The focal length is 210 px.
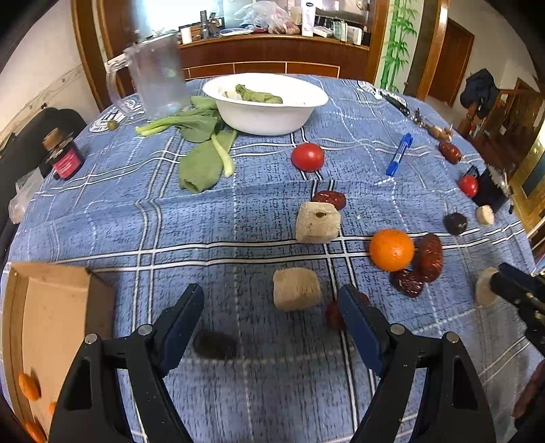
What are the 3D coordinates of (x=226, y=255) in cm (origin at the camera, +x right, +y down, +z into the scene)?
(-3.3, 2.0, 15.2)

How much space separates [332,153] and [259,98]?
0.12 metres

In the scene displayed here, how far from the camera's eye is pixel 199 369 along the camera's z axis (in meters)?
0.11

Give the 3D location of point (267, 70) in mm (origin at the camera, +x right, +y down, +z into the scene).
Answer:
(-17, -594, 618)

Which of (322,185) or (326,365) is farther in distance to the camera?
(322,185)

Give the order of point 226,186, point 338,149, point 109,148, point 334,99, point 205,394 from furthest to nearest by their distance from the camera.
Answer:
1. point 334,99
2. point 109,148
3. point 338,149
4. point 226,186
5. point 205,394

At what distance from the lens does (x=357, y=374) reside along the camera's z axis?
10.7cm

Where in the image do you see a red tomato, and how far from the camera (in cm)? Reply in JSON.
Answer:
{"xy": [307, 157], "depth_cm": 19.0}

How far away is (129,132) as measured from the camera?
0.27 meters

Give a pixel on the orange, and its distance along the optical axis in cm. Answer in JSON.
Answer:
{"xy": [392, 249], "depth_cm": 13.0}

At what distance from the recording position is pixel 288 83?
0.25 meters

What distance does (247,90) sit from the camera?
24.2cm

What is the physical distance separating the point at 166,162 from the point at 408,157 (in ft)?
1.01

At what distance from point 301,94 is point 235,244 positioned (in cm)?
22.2

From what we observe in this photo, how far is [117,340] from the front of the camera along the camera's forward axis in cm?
6.1

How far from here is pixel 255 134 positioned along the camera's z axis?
234 millimetres

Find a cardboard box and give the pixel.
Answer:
[51,317]

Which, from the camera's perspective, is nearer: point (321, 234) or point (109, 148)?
point (321, 234)

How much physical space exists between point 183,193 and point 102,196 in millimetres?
128

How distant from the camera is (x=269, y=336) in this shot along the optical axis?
0.12m
